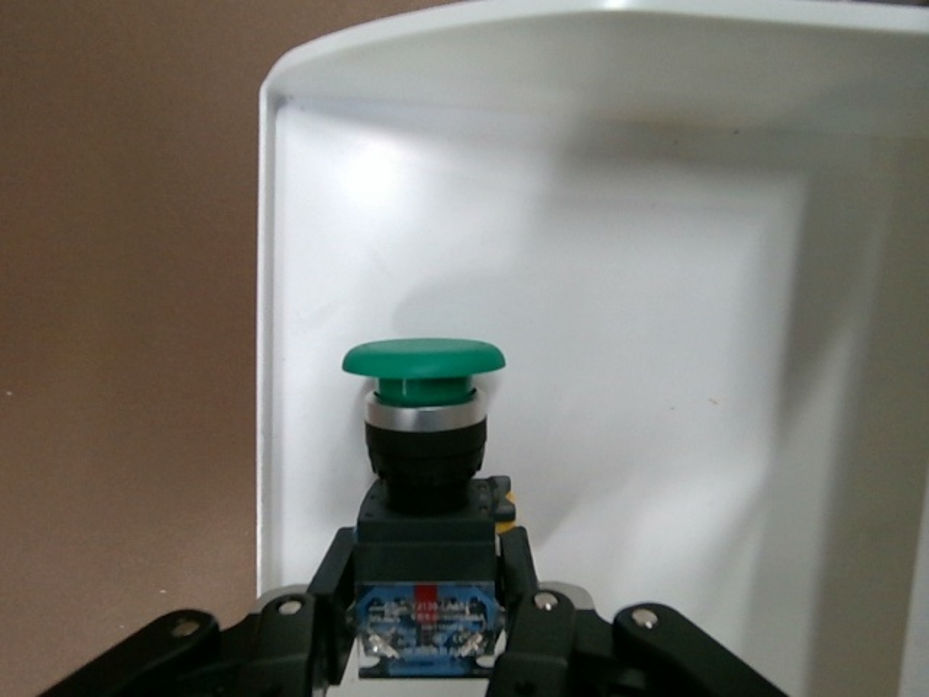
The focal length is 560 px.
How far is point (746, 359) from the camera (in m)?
0.21
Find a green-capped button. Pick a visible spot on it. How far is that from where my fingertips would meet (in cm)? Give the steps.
Where the fingertips would meet: at (431, 555), depth ~ 16.4 cm
Green-capped button: at (417, 371), depth ~ 13.4 cm
Ahead = object depth - fingertip depth = 13.4 - 16.4 = -3.0 cm
Right of the fingertips ~ -0.1 cm
Down from the fingertips ~ -5.5 cm
Distance = sqrt(ahead**2 + right**2 + down**2) = sqrt((-3.0)**2 + (-0.1)**2 + (-5.5)**2) = 6.3 cm
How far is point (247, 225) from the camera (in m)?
0.23
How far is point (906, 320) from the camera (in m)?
0.20
